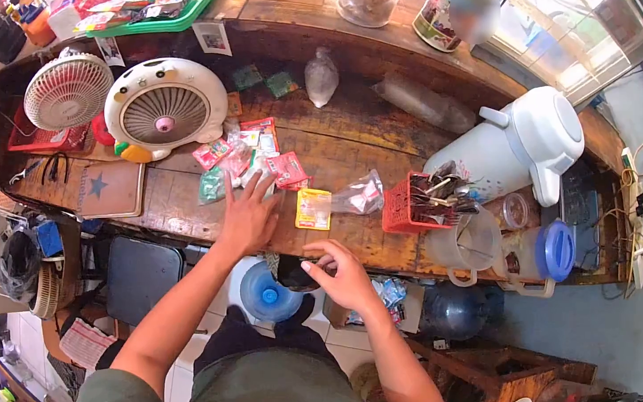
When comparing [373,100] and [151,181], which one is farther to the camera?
[373,100]

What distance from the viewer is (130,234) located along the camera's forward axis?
3.251ft

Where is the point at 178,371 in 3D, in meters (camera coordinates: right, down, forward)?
(-0.844, 0.995, 1.219)

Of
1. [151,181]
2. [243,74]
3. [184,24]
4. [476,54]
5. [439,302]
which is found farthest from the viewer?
[439,302]

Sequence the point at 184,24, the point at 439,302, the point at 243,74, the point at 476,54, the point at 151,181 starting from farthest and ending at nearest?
the point at 439,302 → the point at 243,74 → the point at 151,181 → the point at 476,54 → the point at 184,24

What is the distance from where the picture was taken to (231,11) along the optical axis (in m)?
0.338

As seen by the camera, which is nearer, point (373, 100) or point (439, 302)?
point (373, 100)

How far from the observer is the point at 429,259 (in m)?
0.618

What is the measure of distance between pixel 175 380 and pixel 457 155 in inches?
70.91

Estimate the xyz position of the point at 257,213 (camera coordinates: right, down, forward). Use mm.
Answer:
(-111, 22, 472)

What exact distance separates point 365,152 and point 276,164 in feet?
0.716

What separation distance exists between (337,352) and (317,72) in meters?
1.349

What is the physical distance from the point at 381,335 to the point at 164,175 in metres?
0.579

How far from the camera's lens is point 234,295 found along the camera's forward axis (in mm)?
1393

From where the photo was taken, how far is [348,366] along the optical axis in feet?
4.262

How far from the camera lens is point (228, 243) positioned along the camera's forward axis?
1.421ft

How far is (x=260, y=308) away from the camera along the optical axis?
44.22 inches

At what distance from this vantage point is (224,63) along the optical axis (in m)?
0.645

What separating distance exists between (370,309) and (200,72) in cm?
49.8

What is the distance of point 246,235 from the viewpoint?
1.482 feet

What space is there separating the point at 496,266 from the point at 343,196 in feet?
1.545

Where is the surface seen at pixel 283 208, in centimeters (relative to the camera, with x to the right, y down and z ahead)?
(-8.4, 1.6, 60.0)

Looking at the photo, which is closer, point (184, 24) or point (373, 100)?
point (184, 24)
